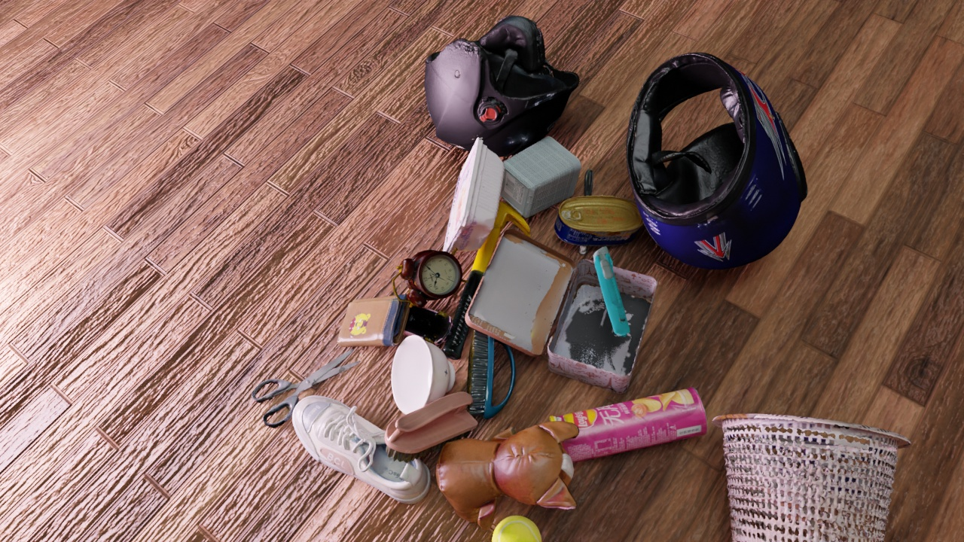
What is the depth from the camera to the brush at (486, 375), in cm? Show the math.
Edge pixels: (491, 337), (488, 418)
Real size across the view: about 12.4 cm
Size in pixels = sqrt((491 - 488)^2 + (418 - 337)^2) = 81 px
Focal length: about 690 px
Depth = focal length * real size / size in pixels = 690 * 12.4 / 81 = 105.6 cm
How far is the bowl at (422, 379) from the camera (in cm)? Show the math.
Edge pixels: (411, 334), (411, 412)
Real size across the view: about 11.7 cm
Size in pixels = 412 - 334 = 78 px
Depth = focal length * real size / size in pixels = 690 * 11.7 / 78 = 103.5 cm
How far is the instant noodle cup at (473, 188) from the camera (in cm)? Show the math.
Edge pixels: (480, 138), (453, 251)
Real size across the view: about 19.1 cm
Size in pixels = sqrt((480 - 453)^2 + (251 - 138)^2) = 116 px
Depth = focal length * real size / size in pixels = 690 * 19.1 / 116 = 113.6 cm
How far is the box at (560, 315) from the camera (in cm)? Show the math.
Edge pixels: (480, 283), (642, 339)
Real size across the view: about 26.4 cm
Size in pixels = sqrt((642 - 480)^2 + (339 - 283)^2) = 171 px
Depth = focal length * real size / size in pixels = 690 * 26.4 / 171 = 106.5 cm
